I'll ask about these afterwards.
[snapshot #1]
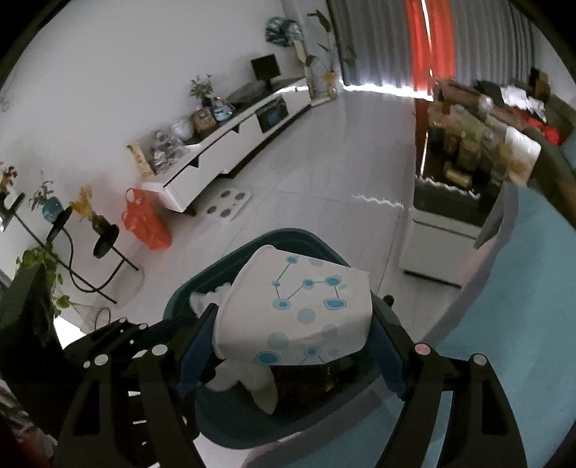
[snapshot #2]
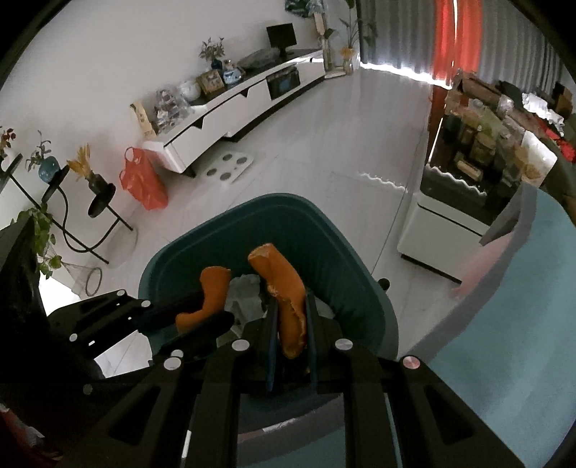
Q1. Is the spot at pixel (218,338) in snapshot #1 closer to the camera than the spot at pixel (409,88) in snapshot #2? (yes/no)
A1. Yes

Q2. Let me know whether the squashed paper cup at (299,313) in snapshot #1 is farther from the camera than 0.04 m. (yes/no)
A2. Yes

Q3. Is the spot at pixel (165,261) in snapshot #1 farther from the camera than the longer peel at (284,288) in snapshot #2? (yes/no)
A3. Yes

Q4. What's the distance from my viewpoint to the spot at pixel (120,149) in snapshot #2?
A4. Approx. 1.045 m

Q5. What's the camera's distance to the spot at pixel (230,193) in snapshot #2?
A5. Approx. 1.250 m

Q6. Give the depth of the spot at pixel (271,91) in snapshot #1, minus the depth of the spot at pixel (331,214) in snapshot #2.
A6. 0.716 m

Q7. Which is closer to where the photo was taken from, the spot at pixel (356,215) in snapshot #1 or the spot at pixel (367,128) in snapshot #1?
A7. The spot at pixel (356,215) in snapshot #1

